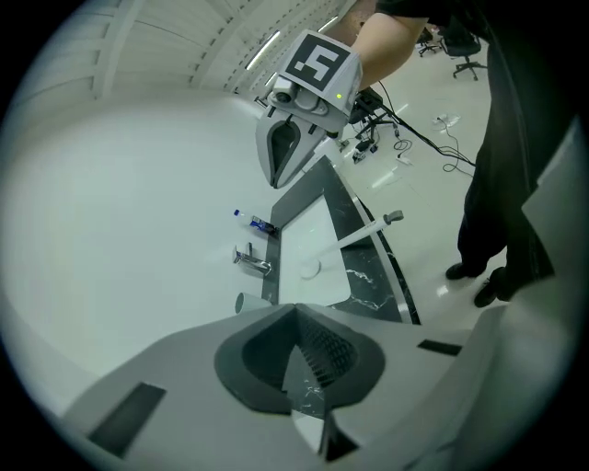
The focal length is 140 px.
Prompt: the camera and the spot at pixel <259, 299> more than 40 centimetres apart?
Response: Yep.

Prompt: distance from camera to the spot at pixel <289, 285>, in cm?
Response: ~55.3 centimetres.

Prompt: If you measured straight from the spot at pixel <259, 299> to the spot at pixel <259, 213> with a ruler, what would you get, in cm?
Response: ~57.5 centimetres.

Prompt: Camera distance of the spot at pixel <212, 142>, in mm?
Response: ~956 millimetres.

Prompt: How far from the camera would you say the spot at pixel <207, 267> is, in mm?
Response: ~522 millimetres.

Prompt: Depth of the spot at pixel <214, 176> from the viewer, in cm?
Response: ~80.4 centimetres.

